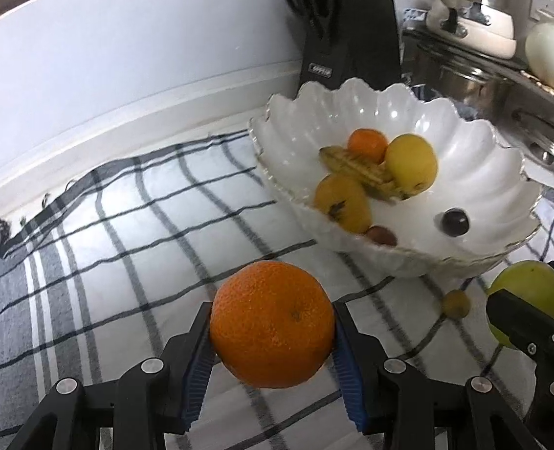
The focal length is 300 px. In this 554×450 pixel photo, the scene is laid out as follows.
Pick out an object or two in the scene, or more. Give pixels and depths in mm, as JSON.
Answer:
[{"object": "checked cloth", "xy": [120, 273], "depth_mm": 232}, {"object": "orange", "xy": [273, 324], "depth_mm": 90}, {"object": "small yellow-brown fruit", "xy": [456, 304], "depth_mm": 187}]

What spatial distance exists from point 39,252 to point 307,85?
357 mm

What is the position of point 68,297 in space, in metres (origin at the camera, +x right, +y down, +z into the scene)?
(-0.183, 0.062, 0.213)

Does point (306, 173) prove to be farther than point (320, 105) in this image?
No

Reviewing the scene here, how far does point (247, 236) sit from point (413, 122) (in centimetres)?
25.4

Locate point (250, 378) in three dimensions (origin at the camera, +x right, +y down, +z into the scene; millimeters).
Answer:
(-9, 50, 89)

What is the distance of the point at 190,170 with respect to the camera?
0.33 metres

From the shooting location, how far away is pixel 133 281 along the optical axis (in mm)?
227

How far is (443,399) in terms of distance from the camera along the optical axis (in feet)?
0.21

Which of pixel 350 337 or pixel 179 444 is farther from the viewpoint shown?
pixel 179 444

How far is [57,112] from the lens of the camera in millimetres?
288

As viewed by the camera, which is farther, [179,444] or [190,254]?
[190,254]

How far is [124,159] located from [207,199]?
13.1cm

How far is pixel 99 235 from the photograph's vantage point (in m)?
0.26

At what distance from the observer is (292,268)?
109 millimetres

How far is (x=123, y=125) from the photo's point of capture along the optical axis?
343 millimetres

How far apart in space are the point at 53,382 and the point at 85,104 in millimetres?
320

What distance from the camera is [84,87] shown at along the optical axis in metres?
0.29
